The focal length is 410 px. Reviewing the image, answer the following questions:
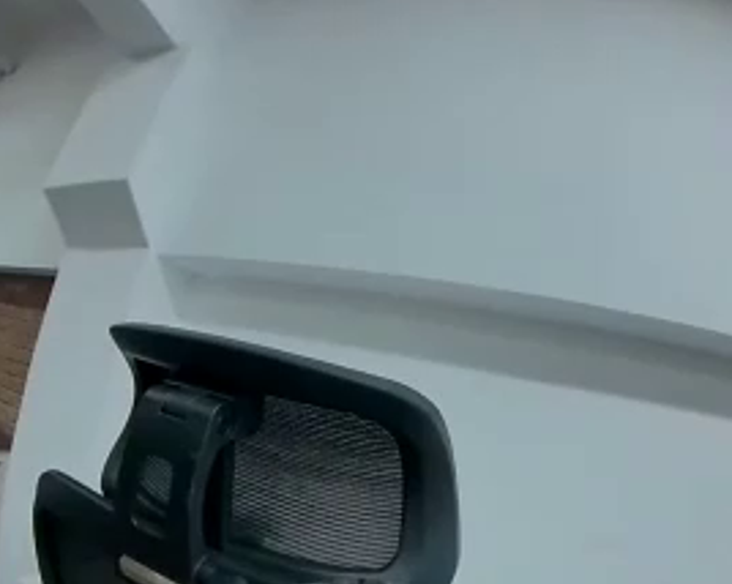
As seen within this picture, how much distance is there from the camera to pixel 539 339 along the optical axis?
1.02 m

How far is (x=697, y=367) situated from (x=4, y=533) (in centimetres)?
215.8

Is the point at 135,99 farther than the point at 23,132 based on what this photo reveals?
No

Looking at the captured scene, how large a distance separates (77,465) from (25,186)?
1.42m

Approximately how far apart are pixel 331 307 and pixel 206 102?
83.2cm

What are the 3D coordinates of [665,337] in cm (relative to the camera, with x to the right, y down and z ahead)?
(74.0, 8.3, 89.1)

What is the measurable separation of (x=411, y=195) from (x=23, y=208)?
5.673ft

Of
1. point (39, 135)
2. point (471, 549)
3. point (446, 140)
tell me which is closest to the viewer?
point (471, 549)

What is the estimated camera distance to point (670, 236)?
2.934ft

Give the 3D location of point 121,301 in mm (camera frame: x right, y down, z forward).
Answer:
(-716, 6, 1121)

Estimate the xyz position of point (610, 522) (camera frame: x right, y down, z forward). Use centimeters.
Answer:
(60.7, 53.8, 81.1)

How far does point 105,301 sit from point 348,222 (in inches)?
30.06

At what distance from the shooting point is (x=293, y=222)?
111.4 centimetres

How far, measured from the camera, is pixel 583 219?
3.127ft

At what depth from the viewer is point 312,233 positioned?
3.569ft

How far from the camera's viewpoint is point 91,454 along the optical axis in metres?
0.97

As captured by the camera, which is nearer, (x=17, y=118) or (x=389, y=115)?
(x=389, y=115)

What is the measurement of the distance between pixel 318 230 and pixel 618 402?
887 millimetres

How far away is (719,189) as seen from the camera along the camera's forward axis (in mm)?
912

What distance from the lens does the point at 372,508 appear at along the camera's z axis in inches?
9.87

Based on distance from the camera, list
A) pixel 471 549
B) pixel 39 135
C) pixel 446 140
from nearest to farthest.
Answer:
pixel 471 549
pixel 446 140
pixel 39 135

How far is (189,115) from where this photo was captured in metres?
1.27
